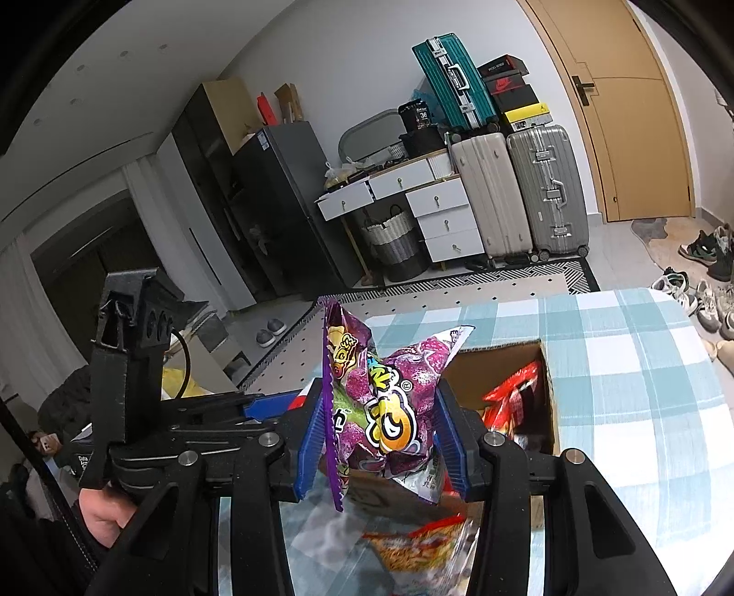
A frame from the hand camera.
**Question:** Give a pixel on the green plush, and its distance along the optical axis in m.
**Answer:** Not in view

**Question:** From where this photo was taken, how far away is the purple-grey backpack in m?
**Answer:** Can't see any purple-grey backpack

